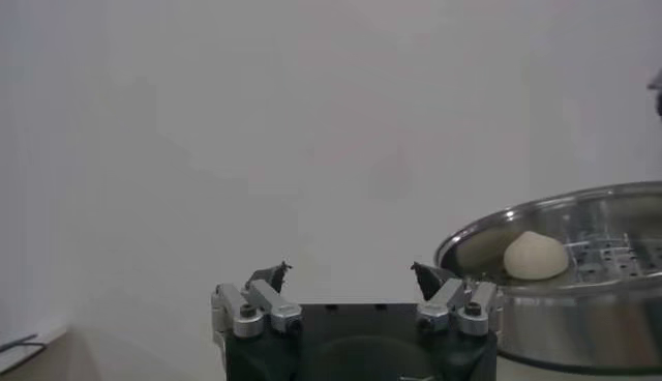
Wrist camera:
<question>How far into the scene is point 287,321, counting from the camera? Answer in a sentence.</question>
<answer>The estimated depth of point 287,321 from the camera is 16.1 centimeters.</answer>
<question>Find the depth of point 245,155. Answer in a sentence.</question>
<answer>In this image, the depth of point 245,155 is roughly 64.0 centimeters.</answer>
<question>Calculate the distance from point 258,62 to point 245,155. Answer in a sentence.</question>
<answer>The segment joining point 258,62 and point 245,155 has a length of 17.2 centimeters.</answer>
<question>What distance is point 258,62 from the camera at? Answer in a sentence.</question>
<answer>In this image, the depth of point 258,62 is roughly 62.4 centimeters.</answer>
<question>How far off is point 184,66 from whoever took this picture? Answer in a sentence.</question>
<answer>From where the picture was taken, point 184,66 is about 61.7 centimeters away.</answer>
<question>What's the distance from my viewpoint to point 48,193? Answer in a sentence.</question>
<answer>The z-distance from the camera to point 48,193 is 62.2 centimeters.</answer>
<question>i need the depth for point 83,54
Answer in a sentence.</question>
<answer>Point 83,54 lies at roughly 60.3 centimeters from the camera.</answer>
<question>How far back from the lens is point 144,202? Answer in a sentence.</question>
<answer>Measured from the camera, point 144,202 is 63.7 centimeters away.</answer>
